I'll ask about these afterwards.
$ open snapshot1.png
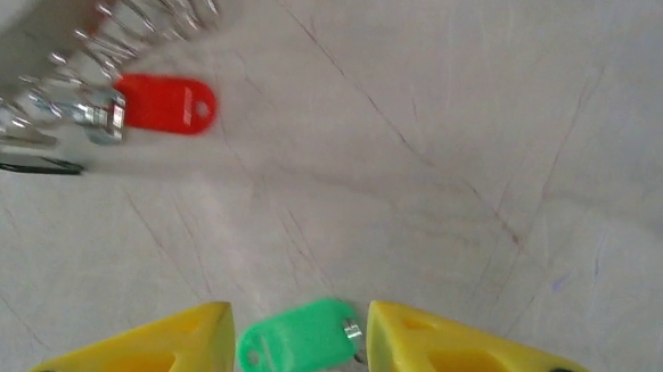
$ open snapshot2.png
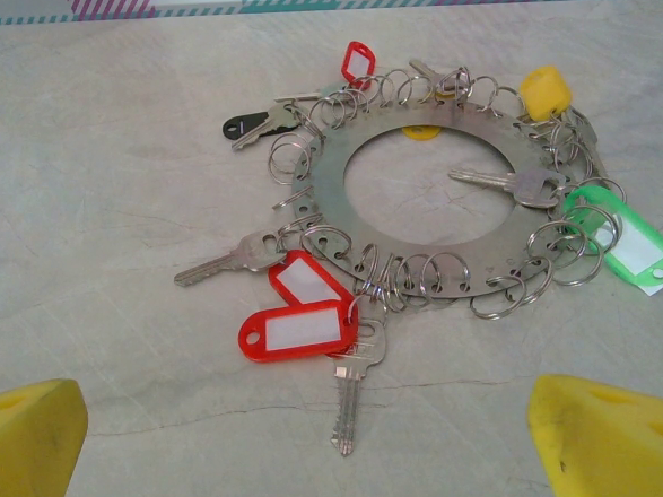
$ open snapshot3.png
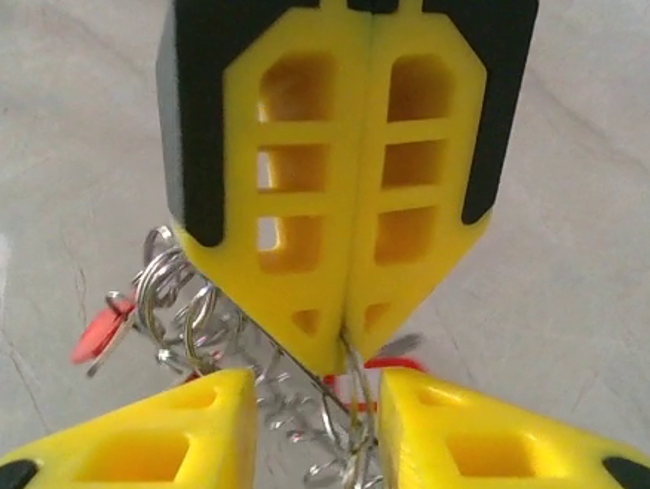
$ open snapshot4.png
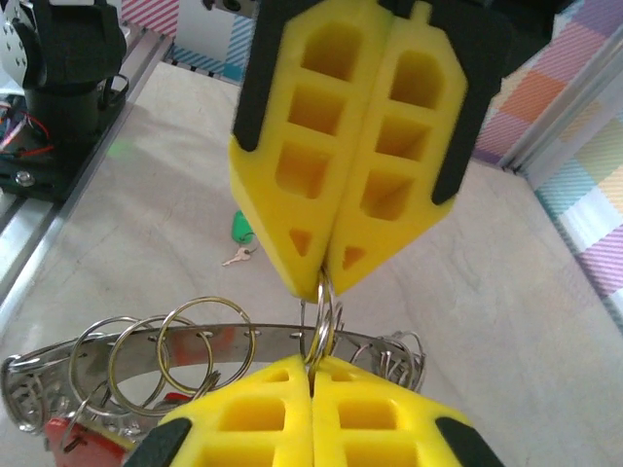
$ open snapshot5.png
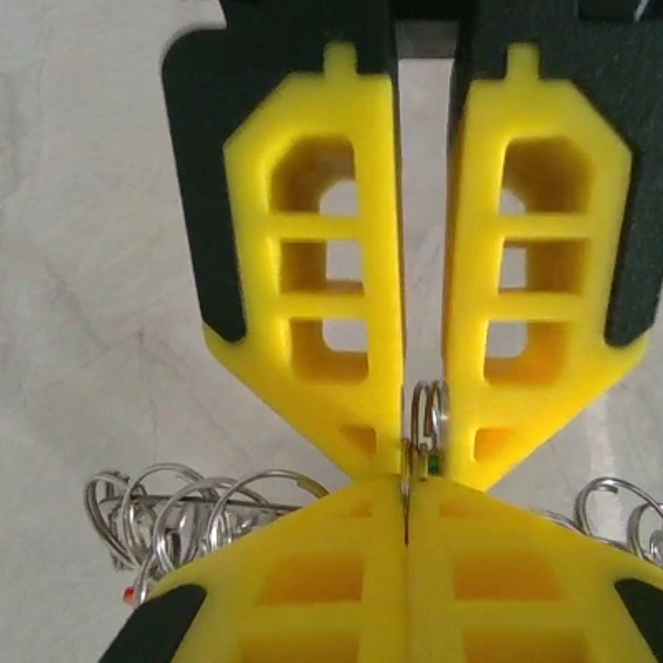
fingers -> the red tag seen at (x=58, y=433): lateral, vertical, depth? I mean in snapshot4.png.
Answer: left: 8.9cm; down: 4.9cm; forward: 2.0cm
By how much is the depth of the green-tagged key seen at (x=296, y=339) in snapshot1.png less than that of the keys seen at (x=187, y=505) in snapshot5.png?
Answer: 12.1cm
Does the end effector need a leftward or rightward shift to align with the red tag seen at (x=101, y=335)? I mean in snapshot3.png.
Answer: left
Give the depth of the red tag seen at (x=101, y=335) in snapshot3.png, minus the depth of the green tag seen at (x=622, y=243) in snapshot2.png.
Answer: 7.1cm
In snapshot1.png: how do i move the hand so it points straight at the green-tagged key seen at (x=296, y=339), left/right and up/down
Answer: left: 0.0cm; down: 5.5cm
